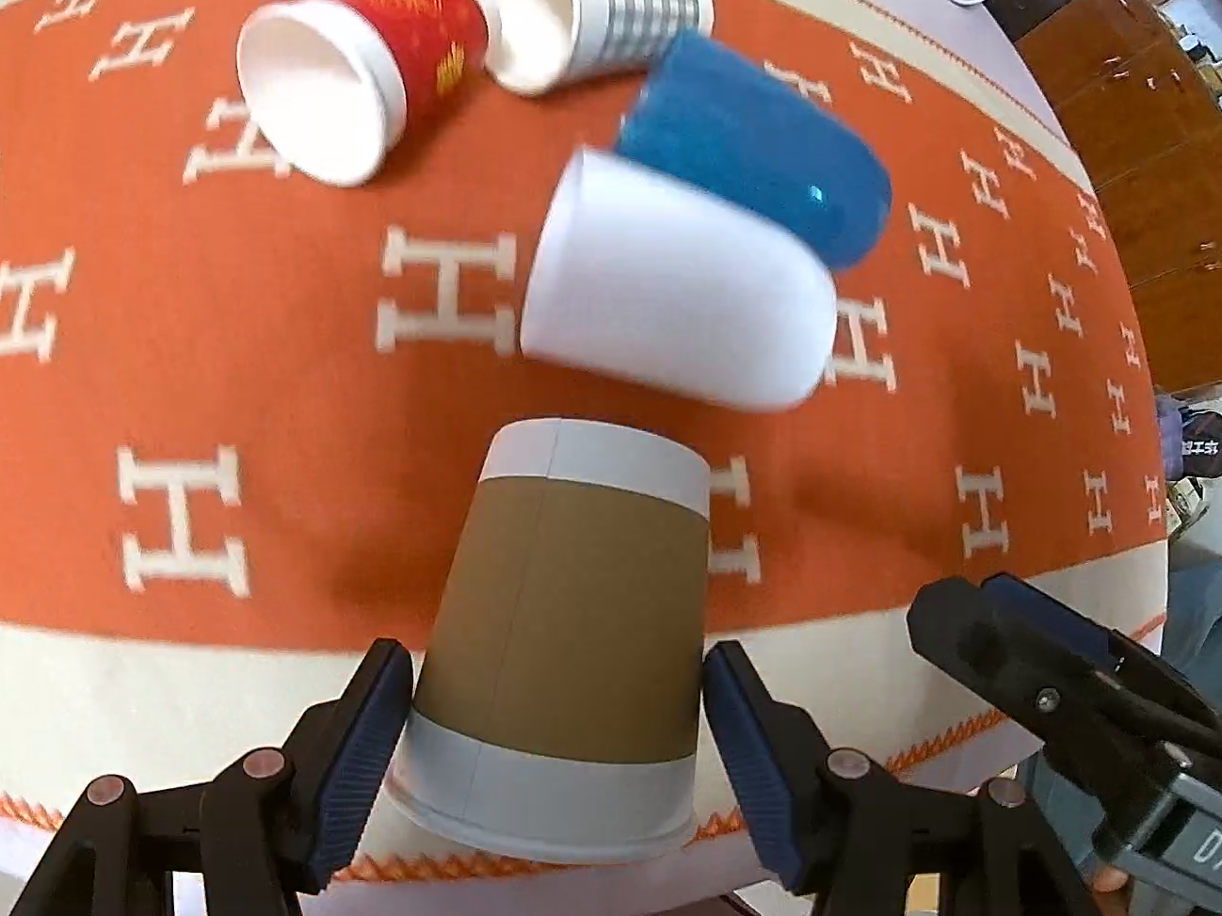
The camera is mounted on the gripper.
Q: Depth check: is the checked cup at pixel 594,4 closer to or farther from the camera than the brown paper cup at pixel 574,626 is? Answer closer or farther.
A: farther
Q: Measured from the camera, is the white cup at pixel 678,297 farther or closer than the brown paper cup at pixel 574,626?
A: farther
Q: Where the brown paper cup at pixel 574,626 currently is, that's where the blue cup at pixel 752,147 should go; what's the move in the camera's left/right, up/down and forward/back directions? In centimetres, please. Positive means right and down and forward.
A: (-6.3, 14.2, -6.1)
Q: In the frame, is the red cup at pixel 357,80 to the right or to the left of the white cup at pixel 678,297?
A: left
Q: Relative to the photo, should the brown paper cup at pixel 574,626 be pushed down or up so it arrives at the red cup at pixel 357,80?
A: up
